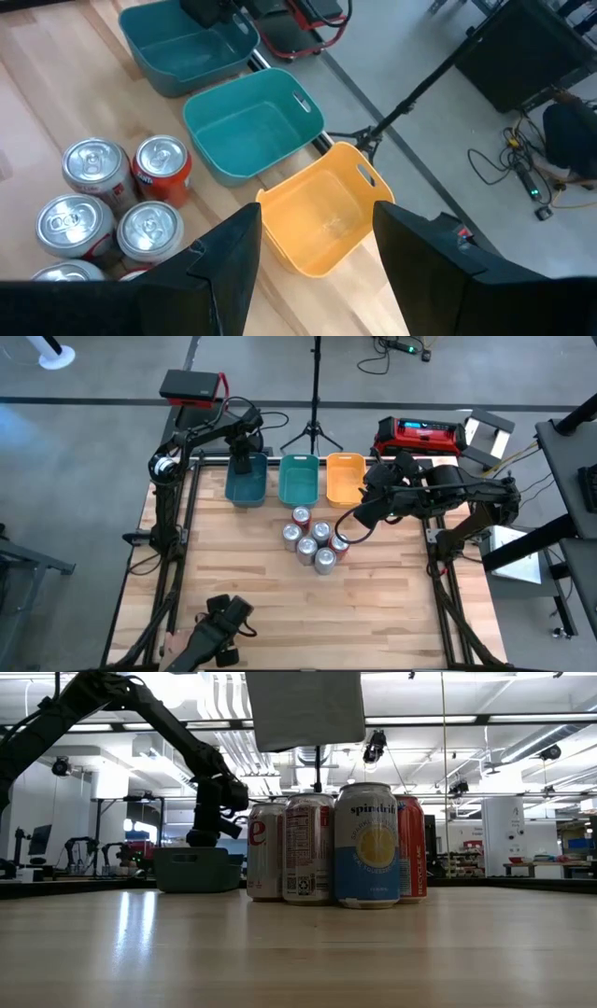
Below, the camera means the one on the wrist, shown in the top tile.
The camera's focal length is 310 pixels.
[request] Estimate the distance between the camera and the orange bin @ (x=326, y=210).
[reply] approximately 52.0 cm
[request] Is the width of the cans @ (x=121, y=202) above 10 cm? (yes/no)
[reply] no
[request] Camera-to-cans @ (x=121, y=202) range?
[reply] approximately 35.8 cm
